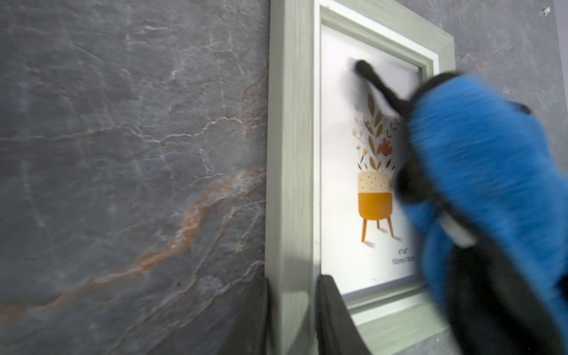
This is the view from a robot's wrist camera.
Query: From the tips of the fingers, how far forward along the approach axis is the blue plush cloth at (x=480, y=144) (m)?
Result: 0.026
Query: left or right of the gripper, the printed orange pot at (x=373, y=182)?
Result: right
Query: For a straight-on approach to the blue plush cloth, what lateral and vertical repositioning does the gripper need first (m)? Count right and up as positive.
Result: [+0.091, +0.058]
Query: Up or down, in the image from the gripper's camera, to point the fingers at the printed orange pot?
Result: up
Query: Suppose you drive the end effector forward by 0.11 meters. Would you still come up short of the printed orange pot? (Y/N)
Result: N.
